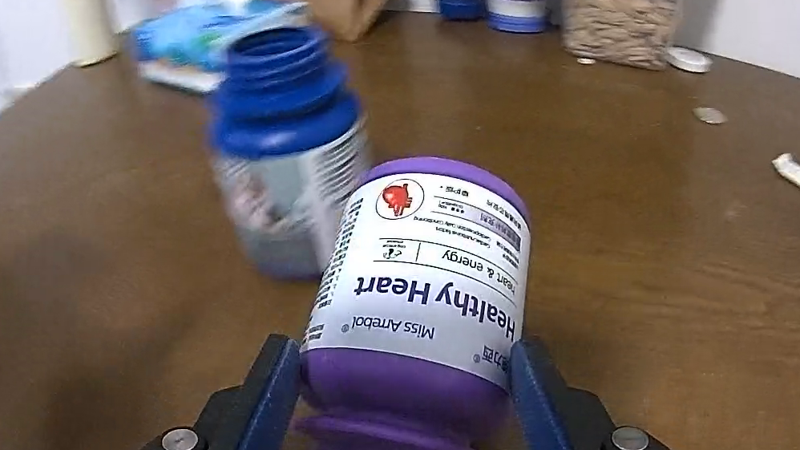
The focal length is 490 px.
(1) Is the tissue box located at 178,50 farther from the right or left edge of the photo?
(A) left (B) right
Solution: B
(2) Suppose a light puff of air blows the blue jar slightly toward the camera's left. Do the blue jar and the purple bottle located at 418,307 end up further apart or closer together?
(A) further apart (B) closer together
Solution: A
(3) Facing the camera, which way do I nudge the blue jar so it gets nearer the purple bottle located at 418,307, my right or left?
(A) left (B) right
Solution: A
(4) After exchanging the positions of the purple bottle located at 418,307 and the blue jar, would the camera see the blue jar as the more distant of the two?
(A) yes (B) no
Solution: B
